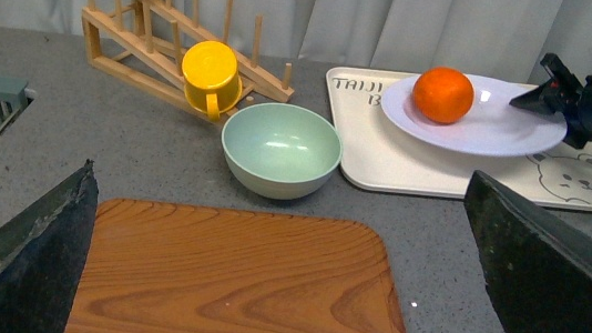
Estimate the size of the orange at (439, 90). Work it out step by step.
Actual size ≈ 7.8 cm
Opposite edges: (422, 73), (464, 115)
Size in pixels = √((464 − 422)² + (115 − 73)²) = 59 px
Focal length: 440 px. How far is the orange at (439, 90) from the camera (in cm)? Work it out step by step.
Depth = focal length × actual size / size in pixels = 440 × 7.8 / 59 = 58.2 cm
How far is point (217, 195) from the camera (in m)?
0.495
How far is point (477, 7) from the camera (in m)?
0.692
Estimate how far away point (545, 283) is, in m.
0.075
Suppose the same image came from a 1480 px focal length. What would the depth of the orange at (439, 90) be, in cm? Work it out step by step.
Depth = focal length × actual size / size in pixels = 1480 × 7.8 / 59 = 195.7 cm
